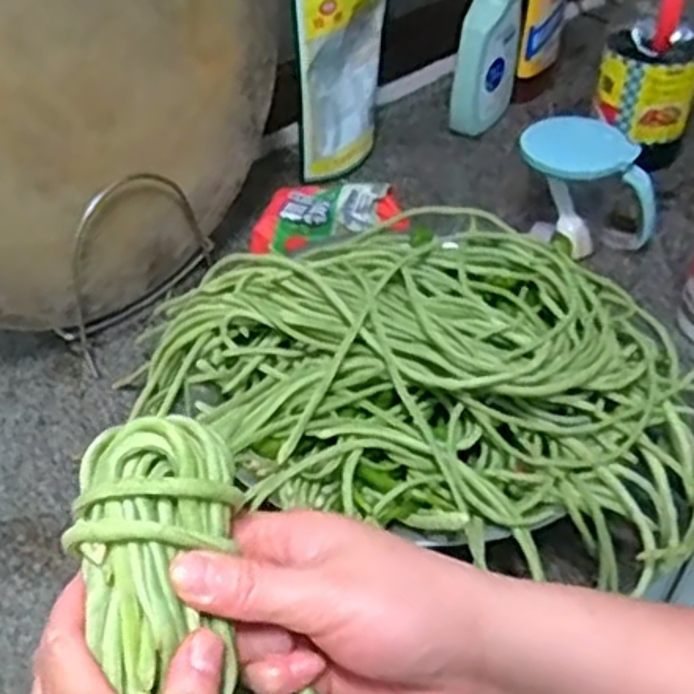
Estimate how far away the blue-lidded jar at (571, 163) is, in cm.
85.5
